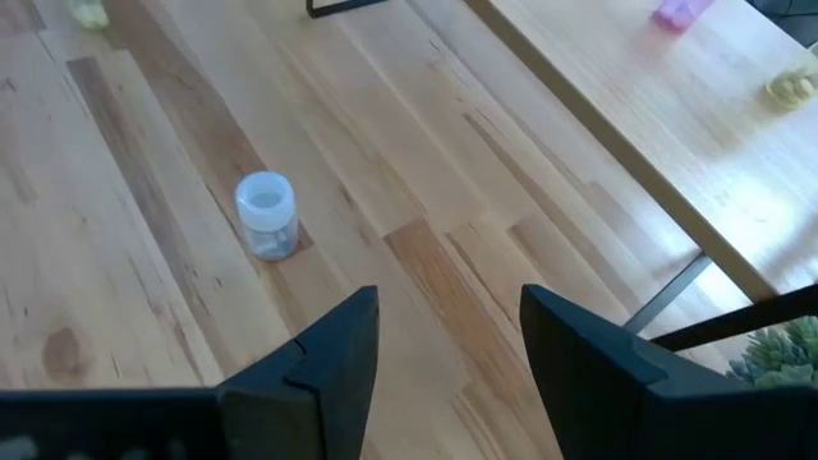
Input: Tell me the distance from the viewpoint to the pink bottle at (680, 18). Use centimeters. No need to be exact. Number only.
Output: 25
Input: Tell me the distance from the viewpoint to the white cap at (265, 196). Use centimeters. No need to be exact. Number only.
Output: 24
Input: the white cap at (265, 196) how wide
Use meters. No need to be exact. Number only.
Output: 0.03
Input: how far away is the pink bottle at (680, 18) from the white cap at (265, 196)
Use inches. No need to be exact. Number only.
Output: 11
